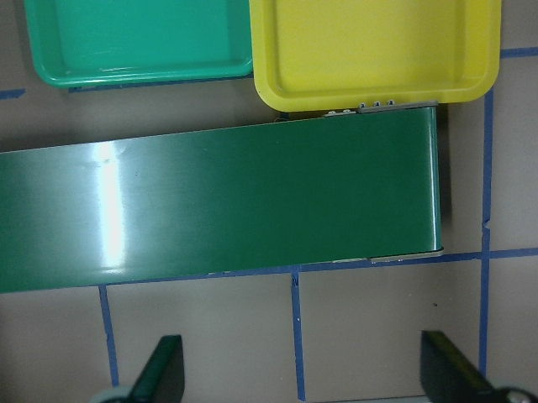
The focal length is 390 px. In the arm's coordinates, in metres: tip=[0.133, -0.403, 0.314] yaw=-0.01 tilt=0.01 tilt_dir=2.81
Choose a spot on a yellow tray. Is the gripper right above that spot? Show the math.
Yellow tray: at (334, 54)
Spot straight below the gripper: (285, 230)
Offset right in the picture ~ 0.061 m
Offset up in the picture ~ 0.193 m
Picture right, in the arm's axes = (cos(yaw), sin(yaw)) = (cos(-0.01), sin(-0.01)) = (1.000, -0.010)
Picture up, in the arm's axes = (-sin(yaw), cos(yaw)) = (0.010, 1.000)
Move = offset right * picture right + offset up * picture up = 0.061 * (1.000, -0.010) + 0.193 * (0.010, 1.000) = (0.063, 0.192) m
New position = tip + move = (0.133, -0.403) + (0.063, 0.192) = (0.196, -0.211) m
Length of the move = sqrt(0.063**2 + 0.192**2) = 0.202 m
Lined up (within 0.02 m)? 0.202 >= 0.02, so no
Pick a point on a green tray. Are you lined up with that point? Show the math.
Green tray: at (87, 42)
Spot straight below the gripper: (285, 230)
Offset right in the picture ~ -0.222 m
Offset up in the picture ~ 0.212 m
Picture right, in the arm's axes = (cos(yaw), sin(yaw)) = (cos(-0.01), sin(-0.01)) = (1.000, -0.010)
Picture up, in the arm's axes = (-sin(yaw), cos(yaw)) = (0.010, 1.000)
Move = offset right * picture right + offset up * picture up = -0.222 * (1.000, -0.010) + 0.212 * (0.010, 1.000) = (-0.220, 0.214) m
New position = tip + move = (0.133, -0.403) + (-0.220, 0.214) = (-0.087, -0.189) m
Length of the move = sqrt((-0.220)**2 + 0.214**2) = 0.307 m
Lined up (within 0.02 m)? 0.307 >= 0.02, so no
